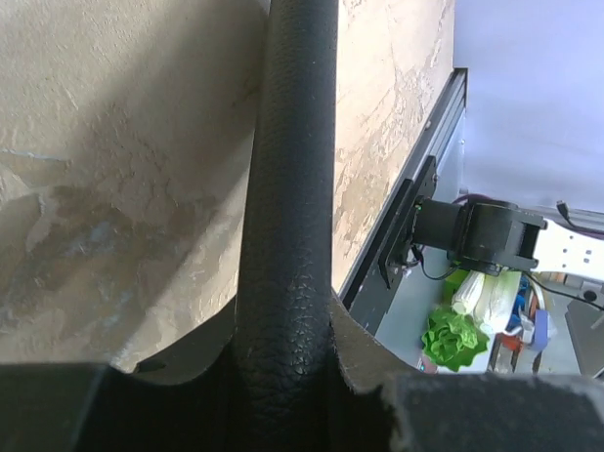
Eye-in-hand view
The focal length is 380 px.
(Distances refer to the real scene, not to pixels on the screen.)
1. Distance, the spot at pixel column 507, row 15 to the spot at pixel column 313, row 362?
Around 0.64 m.
2. Distance, the spot at pixel column 99, row 240 to the spot at pixel column 330, row 111?
Around 0.11 m.
3. Distance, the spot at pixel column 61, row 349 to the spot at pixel column 151, row 241?
Around 0.06 m.
